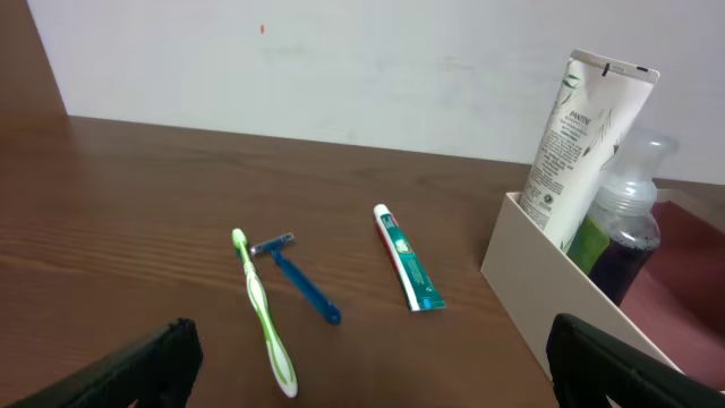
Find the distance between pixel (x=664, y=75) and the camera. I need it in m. It's 0.523m away.
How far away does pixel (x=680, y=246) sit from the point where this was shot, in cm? 34.7cm, roughly.
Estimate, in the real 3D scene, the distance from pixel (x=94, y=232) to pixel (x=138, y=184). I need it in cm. 10.3cm
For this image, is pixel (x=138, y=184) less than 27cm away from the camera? nope
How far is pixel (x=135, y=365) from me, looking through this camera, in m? Roughly 0.070m from the viewpoint.
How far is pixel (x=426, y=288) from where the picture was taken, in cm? Depth: 33.1cm.
